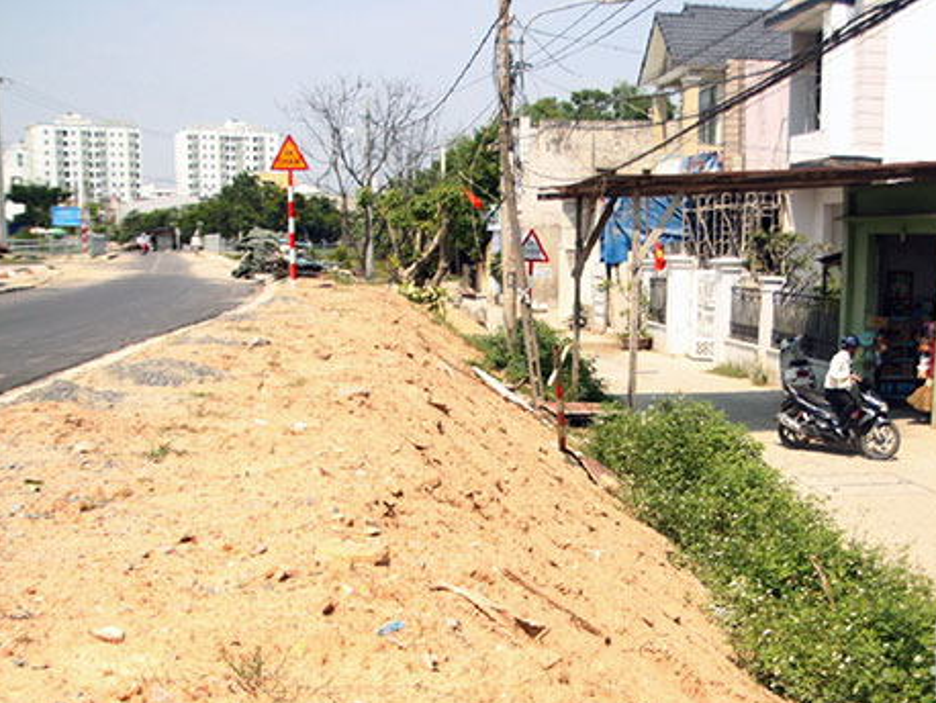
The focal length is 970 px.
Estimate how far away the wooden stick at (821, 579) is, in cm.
640.6
